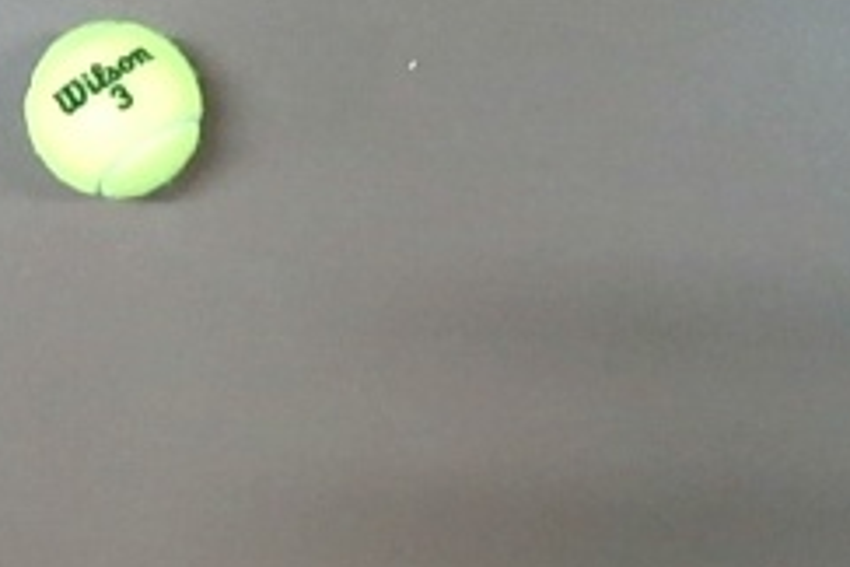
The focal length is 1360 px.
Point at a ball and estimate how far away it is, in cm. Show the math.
Pixel: (113, 99)
Opposite edges: (26, 110), (201, 110)
Size in pixels = 201 - 26 = 175 px
Actual size ≈ 6.7 cm
Distance = focal length · actual size / size in pixels = 1360 · 6.7 / 175 = 52.1 cm
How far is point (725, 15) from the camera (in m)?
0.56
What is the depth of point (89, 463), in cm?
59.5
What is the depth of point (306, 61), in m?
0.56
